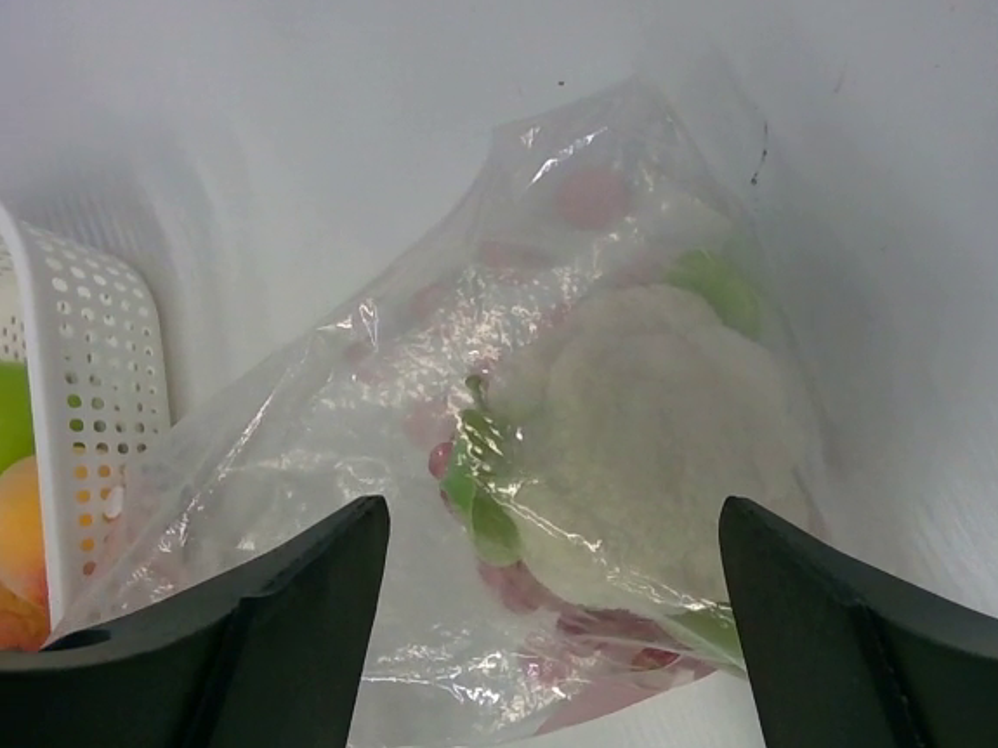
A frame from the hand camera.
To avoid the basket at (75, 309), the gripper should sidestep right.
Sideways direction for the green leaf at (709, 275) to reach alignment with the gripper, in image terms: left.
Since the green leaf won't move, the green apple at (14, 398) must go to the right in the image to meet it.
Looking at the image, the green apple is positioned relative to the green leaf in this vertical direction: down.
